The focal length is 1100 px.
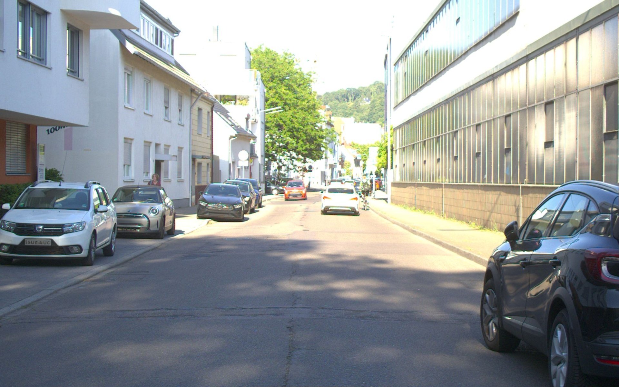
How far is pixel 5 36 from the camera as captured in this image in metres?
26.7

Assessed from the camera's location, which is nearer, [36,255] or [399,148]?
[36,255]

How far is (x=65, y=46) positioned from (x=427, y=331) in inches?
870

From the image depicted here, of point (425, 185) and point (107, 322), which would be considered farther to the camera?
point (425, 185)

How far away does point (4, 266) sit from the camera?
19.9m

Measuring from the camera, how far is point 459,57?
42509 millimetres

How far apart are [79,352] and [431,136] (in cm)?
4198

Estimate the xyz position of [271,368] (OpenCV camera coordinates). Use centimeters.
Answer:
(-29, 143, 891)

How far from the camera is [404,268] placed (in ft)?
65.5

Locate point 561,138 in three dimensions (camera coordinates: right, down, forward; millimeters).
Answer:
(5741, -1146, 25008)

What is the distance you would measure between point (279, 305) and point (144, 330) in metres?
2.37

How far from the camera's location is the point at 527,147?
93.7 ft

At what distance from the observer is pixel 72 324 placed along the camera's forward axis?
12010 mm

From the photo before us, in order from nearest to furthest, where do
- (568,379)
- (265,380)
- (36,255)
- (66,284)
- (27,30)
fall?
(568,379)
(265,380)
(66,284)
(36,255)
(27,30)

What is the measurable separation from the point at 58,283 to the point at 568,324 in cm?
1104

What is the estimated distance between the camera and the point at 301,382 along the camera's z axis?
8350mm

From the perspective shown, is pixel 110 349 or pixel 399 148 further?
pixel 399 148

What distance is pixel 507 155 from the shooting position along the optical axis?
103 ft

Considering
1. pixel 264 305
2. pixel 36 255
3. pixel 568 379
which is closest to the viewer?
pixel 568 379

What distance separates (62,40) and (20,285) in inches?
625

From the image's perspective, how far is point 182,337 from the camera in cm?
1082

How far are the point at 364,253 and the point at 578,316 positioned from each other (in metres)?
16.2

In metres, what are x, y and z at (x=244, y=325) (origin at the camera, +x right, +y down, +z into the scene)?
(-0.67, 1.43, 11.64)
